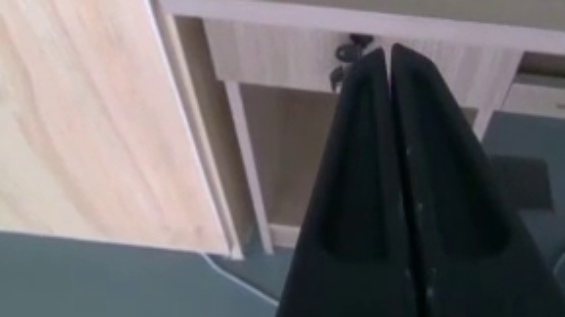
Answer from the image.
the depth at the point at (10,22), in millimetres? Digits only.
628
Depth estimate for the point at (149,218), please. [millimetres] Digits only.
1005
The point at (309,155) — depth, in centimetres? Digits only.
112.0
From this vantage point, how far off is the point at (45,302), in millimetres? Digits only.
1184
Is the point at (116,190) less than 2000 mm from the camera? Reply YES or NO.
YES.
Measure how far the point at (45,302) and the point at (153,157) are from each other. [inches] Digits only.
19.5
